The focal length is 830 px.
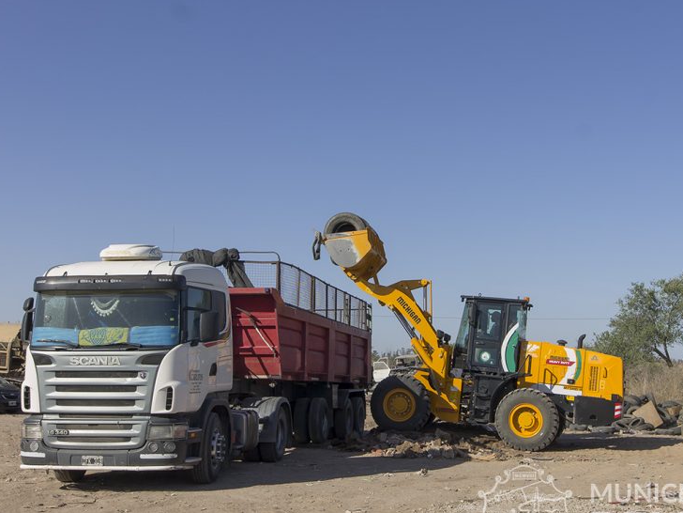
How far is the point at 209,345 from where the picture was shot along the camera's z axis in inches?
456

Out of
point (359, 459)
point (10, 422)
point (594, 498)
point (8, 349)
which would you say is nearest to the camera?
point (594, 498)

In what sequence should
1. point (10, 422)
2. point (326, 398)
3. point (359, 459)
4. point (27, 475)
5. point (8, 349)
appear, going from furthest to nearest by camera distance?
point (8, 349) → point (10, 422) → point (326, 398) → point (359, 459) → point (27, 475)

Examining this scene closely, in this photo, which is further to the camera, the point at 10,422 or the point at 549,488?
the point at 10,422

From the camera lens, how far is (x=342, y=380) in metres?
18.9

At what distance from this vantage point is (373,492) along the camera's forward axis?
1095cm

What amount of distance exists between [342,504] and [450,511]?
1.41 meters

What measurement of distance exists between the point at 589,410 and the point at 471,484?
19.2ft

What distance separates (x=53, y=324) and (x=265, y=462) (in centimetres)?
465

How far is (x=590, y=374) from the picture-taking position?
17038 millimetres

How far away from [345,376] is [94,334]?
921 cm

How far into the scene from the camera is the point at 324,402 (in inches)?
676

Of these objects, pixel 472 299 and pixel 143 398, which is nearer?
pixel 143 398

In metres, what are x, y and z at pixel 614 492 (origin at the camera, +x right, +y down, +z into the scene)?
(3.70, 3.20, 11.01)

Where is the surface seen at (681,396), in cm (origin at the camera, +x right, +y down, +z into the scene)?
(1260, 517, 3000)

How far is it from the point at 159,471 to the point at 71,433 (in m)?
1.88

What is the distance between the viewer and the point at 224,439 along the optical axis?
1200 centimetres

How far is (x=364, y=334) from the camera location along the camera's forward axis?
70.3ft

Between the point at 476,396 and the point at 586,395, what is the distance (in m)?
2.29

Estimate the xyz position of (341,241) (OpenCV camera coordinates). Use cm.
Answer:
(1, -30, 1721)

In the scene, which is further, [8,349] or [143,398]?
[8,349]

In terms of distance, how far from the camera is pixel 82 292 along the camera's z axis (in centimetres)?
1095

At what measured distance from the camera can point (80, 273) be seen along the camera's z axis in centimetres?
1116
